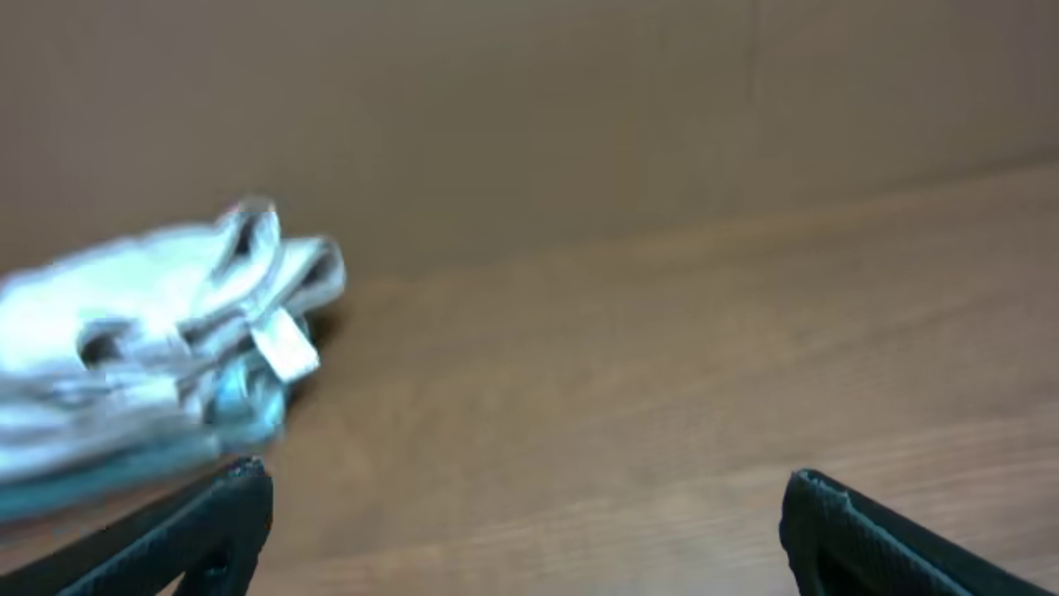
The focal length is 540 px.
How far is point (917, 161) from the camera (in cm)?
66.5
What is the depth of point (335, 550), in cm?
30.1
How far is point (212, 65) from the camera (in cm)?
48.2
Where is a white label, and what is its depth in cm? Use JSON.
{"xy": [285, 346], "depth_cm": 41.1}
